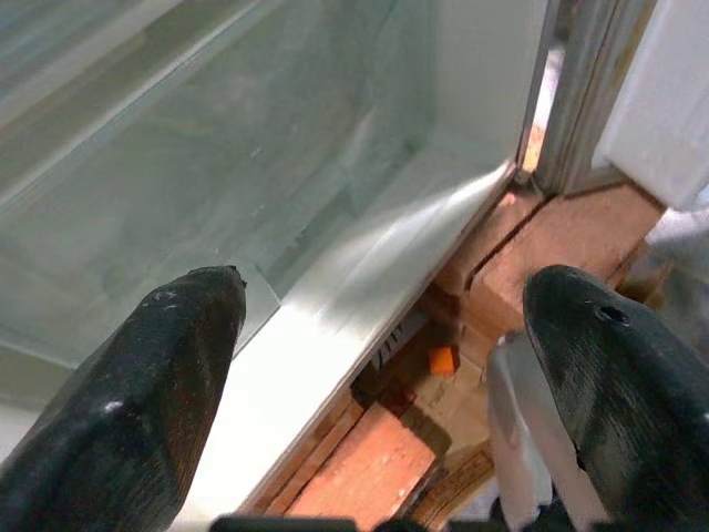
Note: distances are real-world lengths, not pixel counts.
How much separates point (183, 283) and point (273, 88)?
23.7 centimetres

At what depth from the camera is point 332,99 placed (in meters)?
0.34

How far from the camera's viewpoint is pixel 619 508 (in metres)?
0.07

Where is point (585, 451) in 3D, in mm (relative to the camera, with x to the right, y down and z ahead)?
(40, 33, 79)

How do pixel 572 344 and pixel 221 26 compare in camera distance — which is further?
pixel 221 26

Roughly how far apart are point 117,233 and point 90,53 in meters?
0.10

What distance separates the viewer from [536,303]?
0.10 metres

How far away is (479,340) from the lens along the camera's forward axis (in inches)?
22.23

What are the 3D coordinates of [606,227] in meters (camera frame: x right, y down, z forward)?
(0.253, -0.039, 0.458)

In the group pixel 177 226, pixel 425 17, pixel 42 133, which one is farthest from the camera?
pixel 425 17

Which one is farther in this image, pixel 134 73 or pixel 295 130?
pixel 295 130

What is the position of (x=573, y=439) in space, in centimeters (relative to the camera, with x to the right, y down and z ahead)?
(3.9, 3.2, 8.2)

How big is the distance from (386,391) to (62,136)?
0.49 meters

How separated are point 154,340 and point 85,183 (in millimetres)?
187

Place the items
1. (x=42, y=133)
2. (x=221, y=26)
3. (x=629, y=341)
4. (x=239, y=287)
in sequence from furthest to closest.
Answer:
1. (x=221, y=26)
2. (x=42, y=133)
3. (x=239, y=287)
4. (x=629, y=341)

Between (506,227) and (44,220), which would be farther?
(506,227)

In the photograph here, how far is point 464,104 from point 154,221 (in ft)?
0.97

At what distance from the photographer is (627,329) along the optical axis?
0.222 feet

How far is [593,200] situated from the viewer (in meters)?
0.47

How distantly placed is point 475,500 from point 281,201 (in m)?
0.40

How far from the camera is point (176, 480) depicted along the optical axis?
0.07m

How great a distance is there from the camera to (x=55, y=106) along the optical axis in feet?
0.60

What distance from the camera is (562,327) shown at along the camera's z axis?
0.09 meters
